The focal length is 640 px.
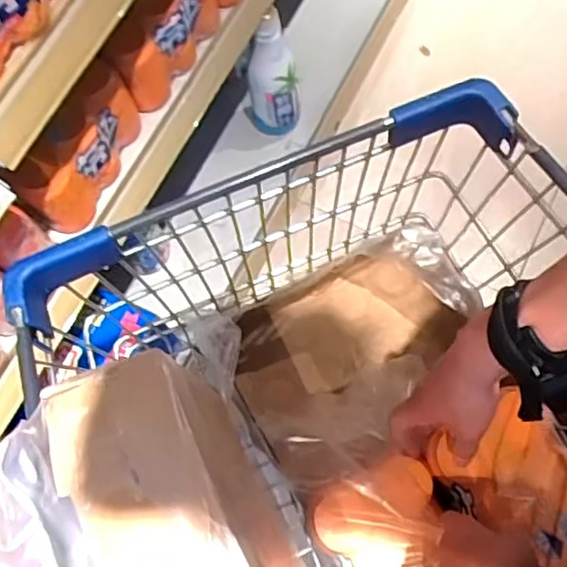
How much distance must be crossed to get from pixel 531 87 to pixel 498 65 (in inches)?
4.30

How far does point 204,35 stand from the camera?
905mm

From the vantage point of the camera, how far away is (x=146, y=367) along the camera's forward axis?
13.60 inches

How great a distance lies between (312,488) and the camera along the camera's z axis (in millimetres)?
593

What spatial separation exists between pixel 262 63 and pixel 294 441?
707 millimetres

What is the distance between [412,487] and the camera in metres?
0.594

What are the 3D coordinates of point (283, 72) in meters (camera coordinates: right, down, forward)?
(0.000, -0.364, 1.096)

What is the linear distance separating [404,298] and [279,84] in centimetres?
52.9

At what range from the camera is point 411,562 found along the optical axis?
1.879ft

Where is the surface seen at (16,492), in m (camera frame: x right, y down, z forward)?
(-0.141, 0.111, 0.339)

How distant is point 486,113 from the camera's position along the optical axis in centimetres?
48.2

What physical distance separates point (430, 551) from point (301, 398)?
0.218 metres

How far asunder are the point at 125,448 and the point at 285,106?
94.0 centimetres

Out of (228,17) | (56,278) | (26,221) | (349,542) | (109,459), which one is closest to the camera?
(109,459)

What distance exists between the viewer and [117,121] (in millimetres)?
805

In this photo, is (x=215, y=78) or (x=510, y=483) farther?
(x=215, y=78)

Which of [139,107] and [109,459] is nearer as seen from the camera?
[109,459]

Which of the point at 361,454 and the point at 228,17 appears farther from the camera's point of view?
the point at 228,17

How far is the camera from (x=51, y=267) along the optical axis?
45.1 centimetres

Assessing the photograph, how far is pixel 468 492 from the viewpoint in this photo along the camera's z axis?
1.965 ft

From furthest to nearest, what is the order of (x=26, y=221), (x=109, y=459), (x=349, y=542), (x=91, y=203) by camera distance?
(x=91, y=203), (x=26, y=221), (x=349, y=542), (x=109, y=459)

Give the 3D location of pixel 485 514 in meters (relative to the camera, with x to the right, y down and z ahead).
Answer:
(0.187, 0.214, 0.590)

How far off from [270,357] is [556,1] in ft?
4.002
